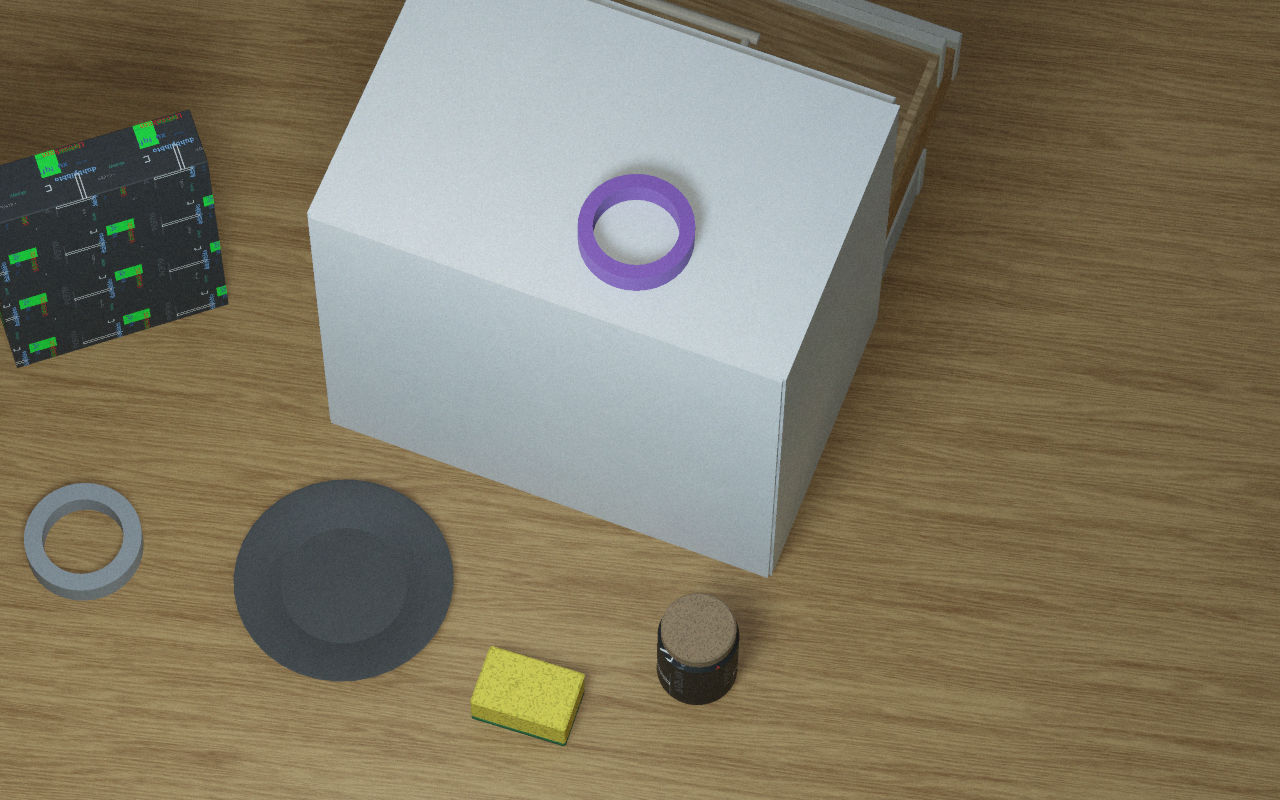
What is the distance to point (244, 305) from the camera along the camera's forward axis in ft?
16.40

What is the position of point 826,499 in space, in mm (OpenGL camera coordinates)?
(175, -94, -4916)

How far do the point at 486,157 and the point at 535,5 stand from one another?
0.16m

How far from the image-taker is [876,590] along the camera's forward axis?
487.6 centimetres

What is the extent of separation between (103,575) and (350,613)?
0.23 m

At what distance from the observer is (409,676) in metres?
4.84

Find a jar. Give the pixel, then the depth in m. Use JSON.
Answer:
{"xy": [697, 649], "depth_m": 4.738}

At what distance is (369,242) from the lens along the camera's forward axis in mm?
4563

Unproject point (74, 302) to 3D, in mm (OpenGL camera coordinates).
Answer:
(-529, 91, -4890)

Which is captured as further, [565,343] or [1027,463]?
[1027,463]

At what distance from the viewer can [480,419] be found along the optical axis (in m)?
4.81

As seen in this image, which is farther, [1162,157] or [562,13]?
[1162,157]

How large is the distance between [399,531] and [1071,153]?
0.76m

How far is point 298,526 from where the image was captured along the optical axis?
4.89 meters

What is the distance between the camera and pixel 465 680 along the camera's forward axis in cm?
483.4

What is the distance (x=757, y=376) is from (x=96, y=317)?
0.75 metres

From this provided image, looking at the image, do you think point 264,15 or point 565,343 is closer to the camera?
point 565,343

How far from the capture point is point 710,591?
4874 millimetres
